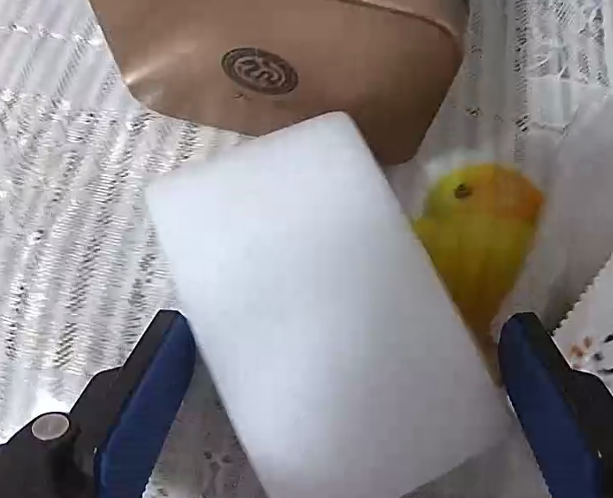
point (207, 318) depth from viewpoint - 0.104 m
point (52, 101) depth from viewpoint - 0.146 m
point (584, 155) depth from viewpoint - 0.145 m
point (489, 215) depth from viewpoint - 0.141 m
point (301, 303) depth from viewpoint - 0.102 m
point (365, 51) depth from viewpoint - 0.098 m
